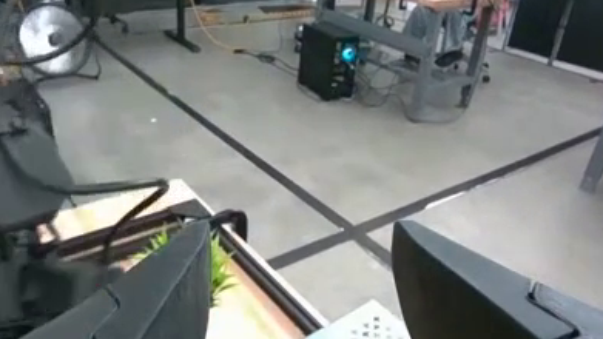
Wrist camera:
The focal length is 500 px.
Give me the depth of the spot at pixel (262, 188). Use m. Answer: About 2.638 m from the camera.
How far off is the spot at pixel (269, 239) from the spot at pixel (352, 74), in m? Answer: ~1.869 m
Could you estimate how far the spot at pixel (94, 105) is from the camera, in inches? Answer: The spot at pixel (94, 105) sits about 132.4 in away.
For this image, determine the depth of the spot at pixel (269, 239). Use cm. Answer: 225.8 cm.
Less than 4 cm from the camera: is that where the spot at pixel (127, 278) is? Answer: no
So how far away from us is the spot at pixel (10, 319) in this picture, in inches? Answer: It's about 12.7 in away.
